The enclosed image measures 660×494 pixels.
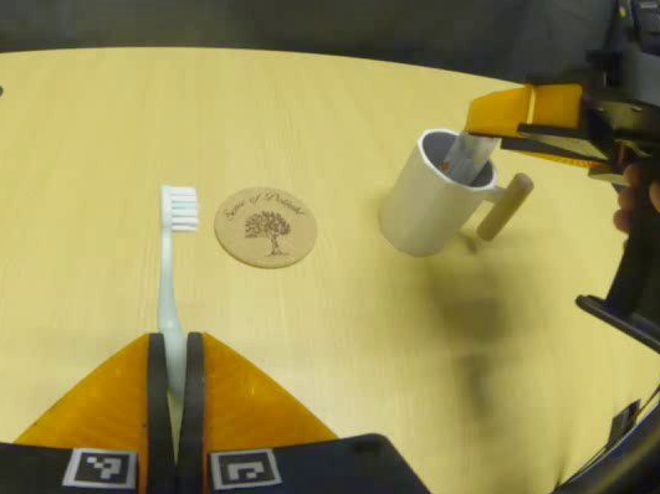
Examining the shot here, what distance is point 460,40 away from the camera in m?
0.735

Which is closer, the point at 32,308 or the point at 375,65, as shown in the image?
the point at 32,308

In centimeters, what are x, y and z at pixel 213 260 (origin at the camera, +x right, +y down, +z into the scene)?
(-11.9, 1.6, 39.8)

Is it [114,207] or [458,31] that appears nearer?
[114,207]

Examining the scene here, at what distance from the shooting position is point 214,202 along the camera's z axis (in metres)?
0.435

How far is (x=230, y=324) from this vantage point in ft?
1.211

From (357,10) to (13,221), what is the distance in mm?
737

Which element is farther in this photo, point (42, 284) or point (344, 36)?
point (344, 36)

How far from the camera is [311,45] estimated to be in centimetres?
71.3

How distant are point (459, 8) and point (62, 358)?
0.928m

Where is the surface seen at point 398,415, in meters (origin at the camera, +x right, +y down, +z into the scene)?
(0.082, 0.184, 0.358)

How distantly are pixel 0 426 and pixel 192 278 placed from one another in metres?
0.256

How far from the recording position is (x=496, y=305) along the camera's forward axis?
0.448m

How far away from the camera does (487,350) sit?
40.8 cm

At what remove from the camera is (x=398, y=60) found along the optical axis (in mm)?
778

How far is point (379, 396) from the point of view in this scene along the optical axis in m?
0.366

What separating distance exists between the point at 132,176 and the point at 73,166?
8.3 cm

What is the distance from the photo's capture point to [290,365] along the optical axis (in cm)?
36.3

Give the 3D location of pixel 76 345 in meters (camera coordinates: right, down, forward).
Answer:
(-0.223, 0.117, 0.308)

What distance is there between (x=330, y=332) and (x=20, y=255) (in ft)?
1.116

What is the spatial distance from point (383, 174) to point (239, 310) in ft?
0.892
